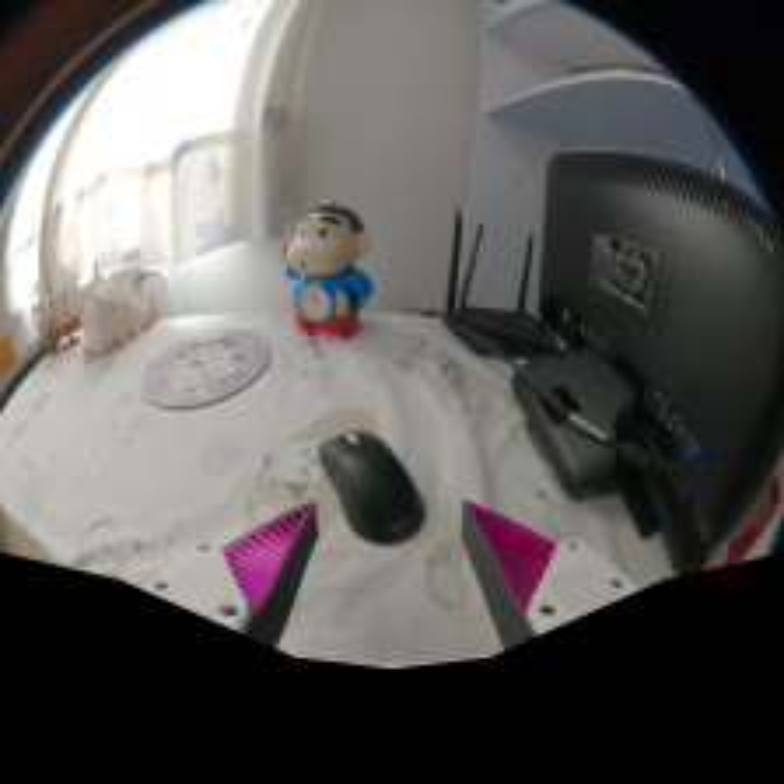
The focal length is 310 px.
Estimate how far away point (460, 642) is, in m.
0.161
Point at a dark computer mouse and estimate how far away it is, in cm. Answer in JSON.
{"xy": [379, 498], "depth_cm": 24.0}
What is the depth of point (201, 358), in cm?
42.0
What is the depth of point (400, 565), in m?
0.215
